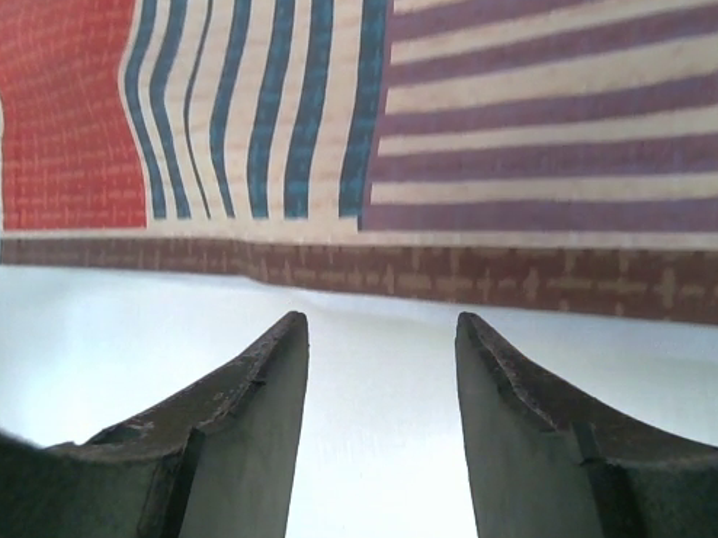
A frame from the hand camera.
Who's closer to the camera, pixel column 297, row 306 or pixel column 404, row 55?
Answer: Pixel column 404, row 55.
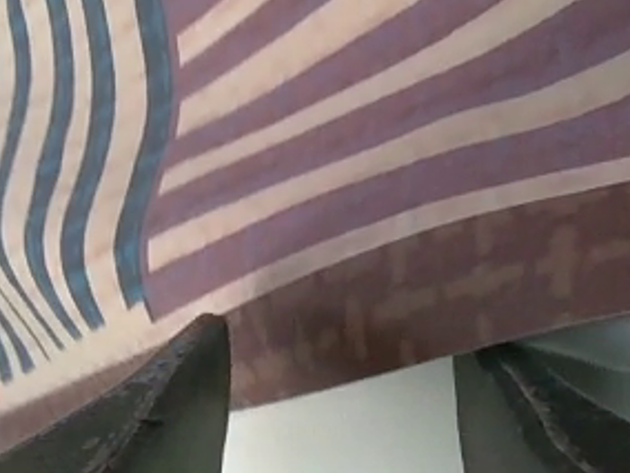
Who's closer to the camera, pixel column 58, row 300 or pixel column 134, row 32?
Answer: Pixel column 134, row 32.
